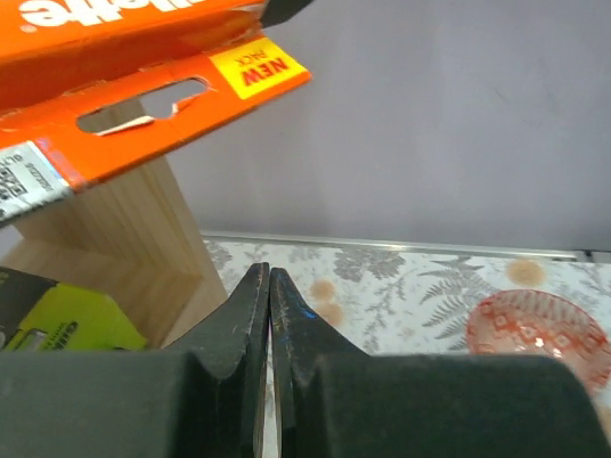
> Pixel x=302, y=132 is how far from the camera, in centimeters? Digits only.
55.7
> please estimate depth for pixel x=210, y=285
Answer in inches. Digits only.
13.1
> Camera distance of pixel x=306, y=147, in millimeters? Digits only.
572
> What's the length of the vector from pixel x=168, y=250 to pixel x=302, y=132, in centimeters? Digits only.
29.4
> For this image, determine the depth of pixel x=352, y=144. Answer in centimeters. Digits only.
55.2
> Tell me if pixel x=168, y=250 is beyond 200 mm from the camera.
yes
